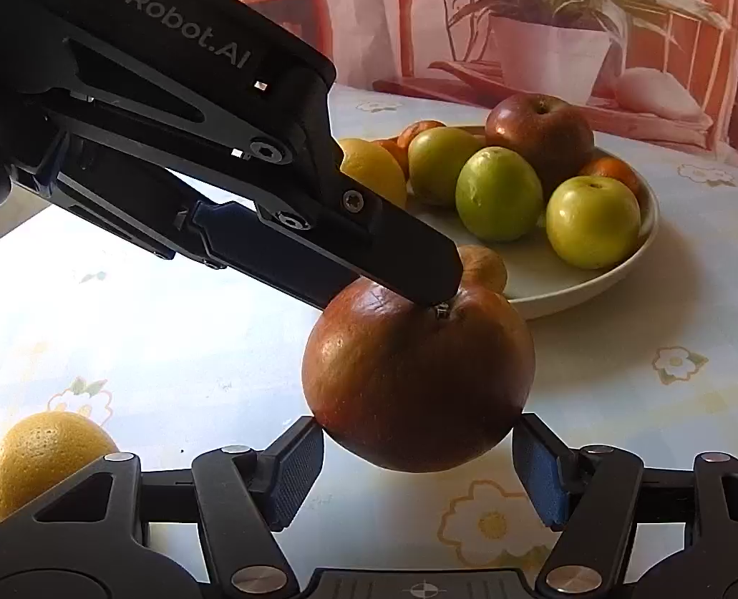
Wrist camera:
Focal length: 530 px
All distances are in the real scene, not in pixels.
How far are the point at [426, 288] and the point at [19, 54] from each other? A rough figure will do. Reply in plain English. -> The actual distance between the point at [426, 288] and the point at [19, 54] is close to 10 centimeters.
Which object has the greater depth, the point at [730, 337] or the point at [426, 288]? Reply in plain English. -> Between the point at [730, 337] and the point at [426, 288], the greater distance from the camera belongs to the point at [730, 337].
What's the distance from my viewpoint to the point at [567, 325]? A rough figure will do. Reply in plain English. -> The range from the camera to the point at [567, 325] is 22 centimeters.
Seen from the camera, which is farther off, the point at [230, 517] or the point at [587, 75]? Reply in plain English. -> Between the point at [230, 517] and the point at [587, 75], the one lying at greater depth is the point at [587, 75].
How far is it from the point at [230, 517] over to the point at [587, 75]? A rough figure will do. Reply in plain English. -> The straight-line distance between the point at [230, 517] and the point at [587, 75] is 53 centimeters.
